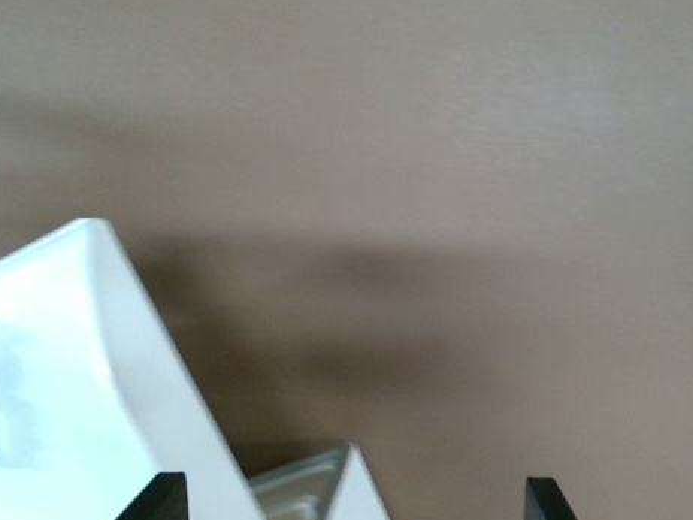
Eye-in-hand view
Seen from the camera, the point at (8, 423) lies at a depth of 13.1 in.
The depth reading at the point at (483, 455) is 17.2 in.
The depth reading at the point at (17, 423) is 13.0 in.
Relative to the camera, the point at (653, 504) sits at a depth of 16.4 in.
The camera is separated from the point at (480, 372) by 16.8 in.
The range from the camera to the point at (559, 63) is 15.1 in.
